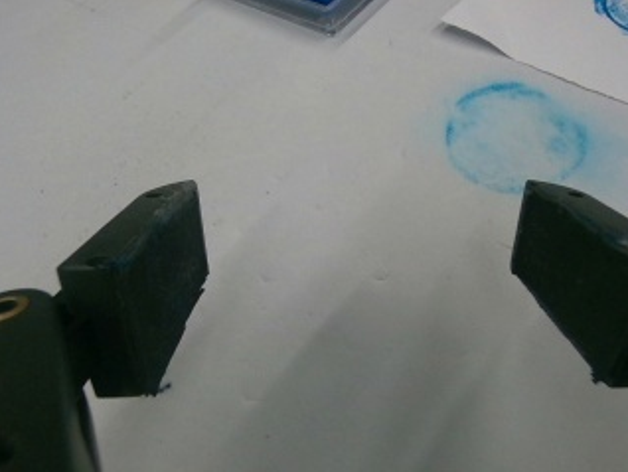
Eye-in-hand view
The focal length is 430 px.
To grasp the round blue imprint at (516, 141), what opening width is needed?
around 0.045 m
